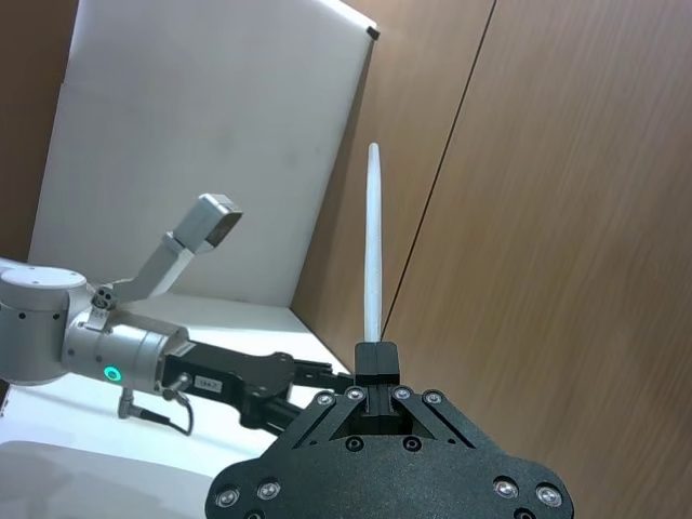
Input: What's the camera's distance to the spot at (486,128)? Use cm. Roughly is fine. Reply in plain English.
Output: Along the camera's viewing axis, the spot at (486,128) is 64 cm out.
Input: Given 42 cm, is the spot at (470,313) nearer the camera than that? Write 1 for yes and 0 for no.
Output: 0
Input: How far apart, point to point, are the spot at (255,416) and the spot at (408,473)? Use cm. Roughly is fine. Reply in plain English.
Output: In the real scene, the spot at (255,416) and the spot at (408,473) are separated by 26 cm, point to point.
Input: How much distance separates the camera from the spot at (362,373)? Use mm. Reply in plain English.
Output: The z-distance from the camera to the spot at (362,373) is 154 mm.
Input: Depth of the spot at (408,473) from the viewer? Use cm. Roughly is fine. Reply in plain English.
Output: In this image, the depth of the spot at (408,473) is roughly 11 cm.
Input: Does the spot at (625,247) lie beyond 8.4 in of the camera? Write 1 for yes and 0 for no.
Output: 1
